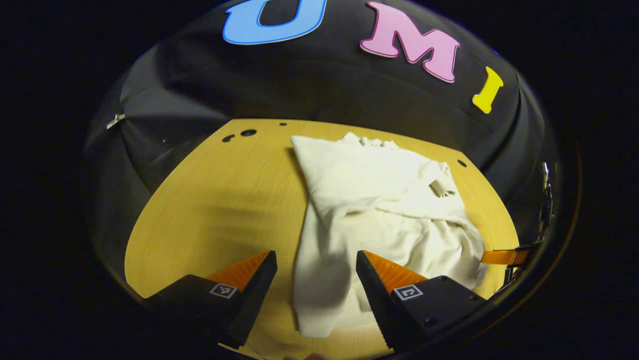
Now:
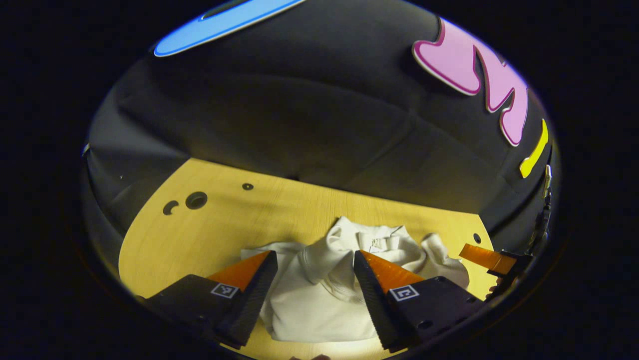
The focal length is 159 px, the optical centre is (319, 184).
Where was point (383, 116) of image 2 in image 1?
[353, 74]
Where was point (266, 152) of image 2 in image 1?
[297, 100]
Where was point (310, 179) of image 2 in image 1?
[322, 117]
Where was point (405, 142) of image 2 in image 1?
[369, 85]
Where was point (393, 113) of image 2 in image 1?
[358, 72]
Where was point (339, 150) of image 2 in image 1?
[337, 93]
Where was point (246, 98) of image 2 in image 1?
[289, 71]
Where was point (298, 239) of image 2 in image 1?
hidden
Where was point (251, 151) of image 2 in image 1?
[287, 100]
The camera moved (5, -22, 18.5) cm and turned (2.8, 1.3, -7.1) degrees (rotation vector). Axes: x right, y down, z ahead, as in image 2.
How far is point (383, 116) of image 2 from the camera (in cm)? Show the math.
Match in image 1: (353, 74)
Lens distortion: too large to triangulate
Depth by eye ≈ 17.4 cm
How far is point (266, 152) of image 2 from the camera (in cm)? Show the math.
Match in image 1: (297, 100)
Lens distortion: too large to triangulate
Depth by eye ≈ 26.5 cm
